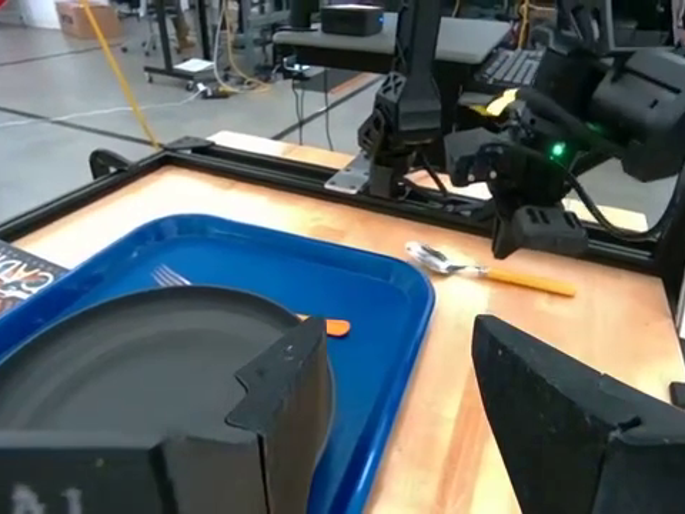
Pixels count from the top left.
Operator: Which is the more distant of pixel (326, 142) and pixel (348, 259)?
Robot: pixel (326, 142)
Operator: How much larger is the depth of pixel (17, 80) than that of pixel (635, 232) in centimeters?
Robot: 401.0
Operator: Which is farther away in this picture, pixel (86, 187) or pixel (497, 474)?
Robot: pixel (86, 187)
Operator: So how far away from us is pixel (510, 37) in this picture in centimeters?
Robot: 133.7
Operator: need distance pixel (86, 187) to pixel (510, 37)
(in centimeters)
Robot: 121.8
